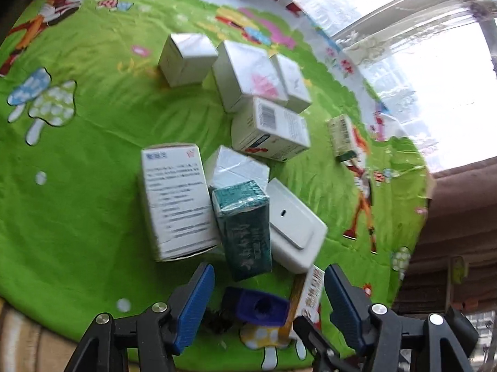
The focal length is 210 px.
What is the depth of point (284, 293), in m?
0.201
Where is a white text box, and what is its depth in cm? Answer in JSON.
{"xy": [174, 200], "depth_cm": 11.4}
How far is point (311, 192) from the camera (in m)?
0.258
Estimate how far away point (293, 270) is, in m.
0.195
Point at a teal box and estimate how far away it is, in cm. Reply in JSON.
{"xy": [243, 229], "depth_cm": 12.2}
